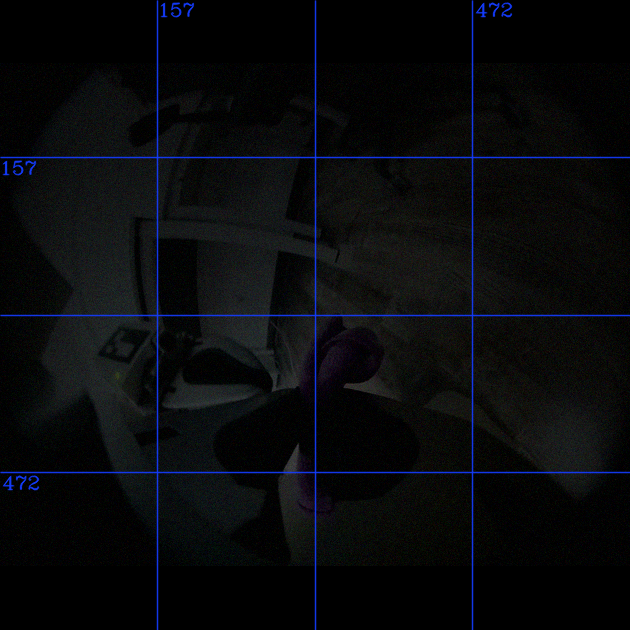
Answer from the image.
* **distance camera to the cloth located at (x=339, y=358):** 7.6 centimetres.
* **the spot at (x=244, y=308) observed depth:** 125.8 centimetres.
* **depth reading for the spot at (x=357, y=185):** 46.9 centimetres.
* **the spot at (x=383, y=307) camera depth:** 39.5 centimetres.
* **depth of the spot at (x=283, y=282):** 129.5 centimetres.
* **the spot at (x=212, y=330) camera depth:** 120.4 centimetres.
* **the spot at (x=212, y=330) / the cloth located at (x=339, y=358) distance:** 149.4 centimetres.
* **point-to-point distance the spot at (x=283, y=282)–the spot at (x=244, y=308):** 41.5 centimetres.
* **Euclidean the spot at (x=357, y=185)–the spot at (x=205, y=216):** 62.3 centimetres.
